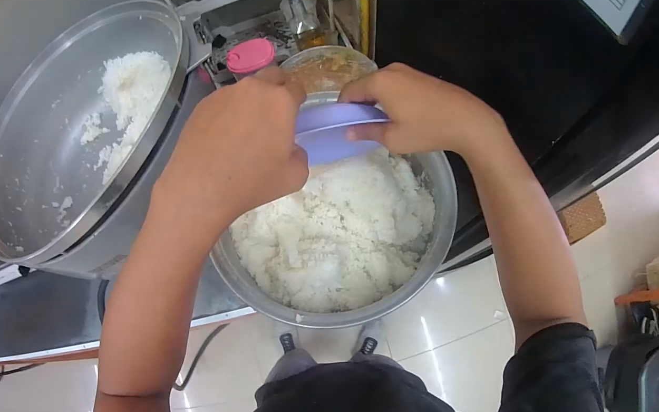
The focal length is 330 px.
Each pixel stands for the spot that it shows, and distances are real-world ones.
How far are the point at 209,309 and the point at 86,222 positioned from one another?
39.2 centimetres

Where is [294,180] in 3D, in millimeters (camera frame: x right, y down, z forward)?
(-23, -17, 216)

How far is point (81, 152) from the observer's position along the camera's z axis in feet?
1.871

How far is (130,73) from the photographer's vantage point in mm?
528

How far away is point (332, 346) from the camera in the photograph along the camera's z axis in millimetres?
1393

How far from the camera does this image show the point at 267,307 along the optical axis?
1.246ft

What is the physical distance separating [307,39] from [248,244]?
519 mm

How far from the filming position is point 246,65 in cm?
64.1

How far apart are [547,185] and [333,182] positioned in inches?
37.28

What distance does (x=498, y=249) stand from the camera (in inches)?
11.00

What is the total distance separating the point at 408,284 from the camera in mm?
388

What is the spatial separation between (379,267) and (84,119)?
2.348 feet

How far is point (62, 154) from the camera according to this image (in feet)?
1.801

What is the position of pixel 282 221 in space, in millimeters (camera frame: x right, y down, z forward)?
(-68, 23, 470)

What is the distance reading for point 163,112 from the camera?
0.327 m

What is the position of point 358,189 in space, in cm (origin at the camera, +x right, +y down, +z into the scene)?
(4.0, -2.3, 45.0)
